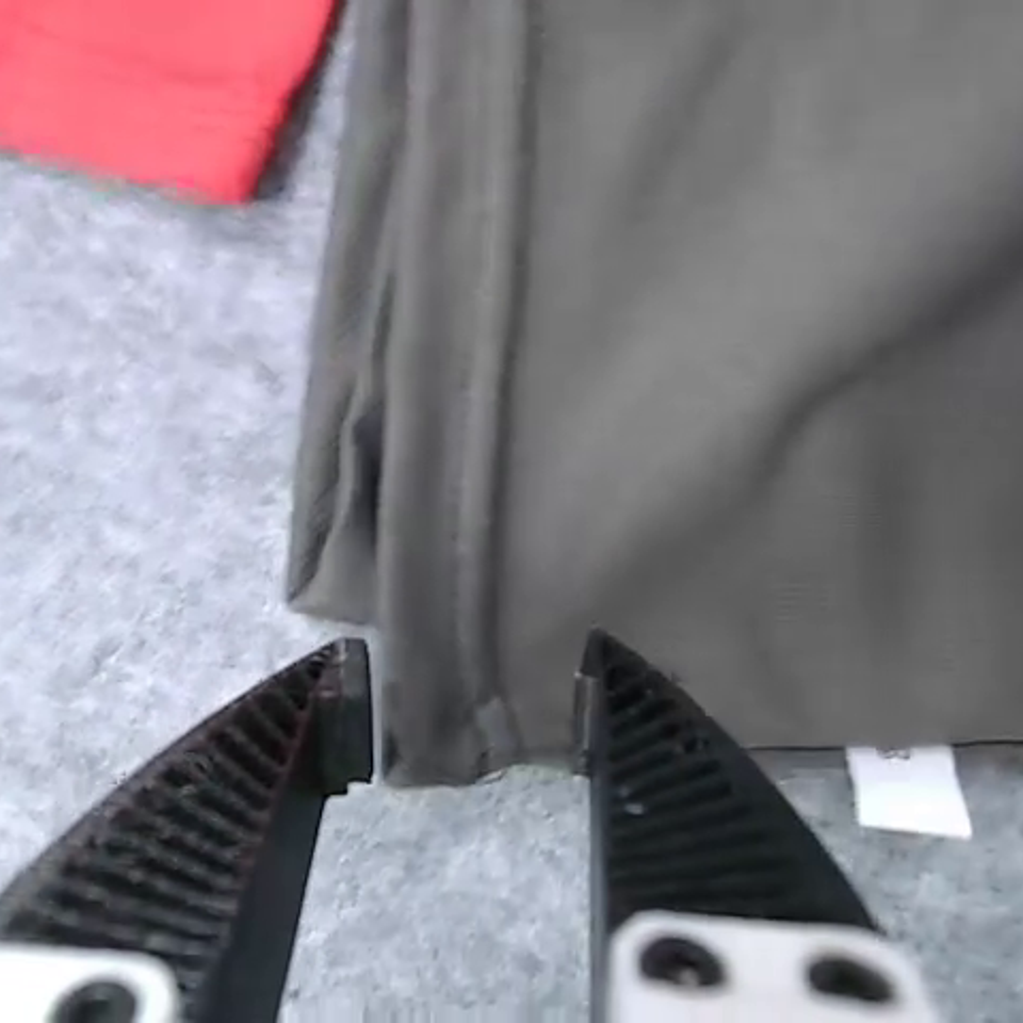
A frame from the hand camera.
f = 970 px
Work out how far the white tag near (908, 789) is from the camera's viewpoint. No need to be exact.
About 6 in from the camera.

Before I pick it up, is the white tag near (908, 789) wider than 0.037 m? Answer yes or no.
no

